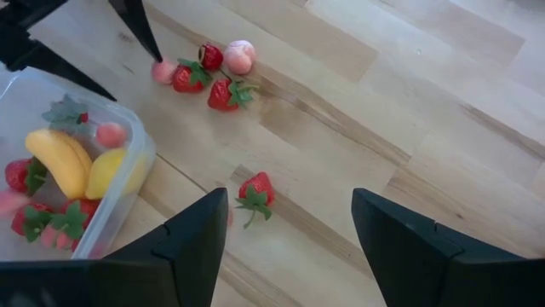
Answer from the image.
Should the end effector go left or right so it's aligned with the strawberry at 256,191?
left
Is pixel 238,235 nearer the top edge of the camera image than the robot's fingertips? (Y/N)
N
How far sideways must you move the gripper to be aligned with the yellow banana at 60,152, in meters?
left: 0.213 m
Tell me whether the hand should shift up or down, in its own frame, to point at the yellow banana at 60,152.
down
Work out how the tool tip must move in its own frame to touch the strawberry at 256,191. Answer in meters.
left: 0.023 m, down: 0.059 m and forward: 0.118 m
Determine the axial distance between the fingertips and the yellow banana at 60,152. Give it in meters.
about 0.151 m
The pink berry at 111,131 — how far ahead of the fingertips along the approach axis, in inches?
about 6.7 in
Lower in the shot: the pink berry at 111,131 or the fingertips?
the fingertips
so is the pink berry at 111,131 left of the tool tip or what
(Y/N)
Y
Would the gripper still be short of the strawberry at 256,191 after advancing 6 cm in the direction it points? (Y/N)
Y
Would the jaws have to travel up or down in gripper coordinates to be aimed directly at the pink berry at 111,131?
down
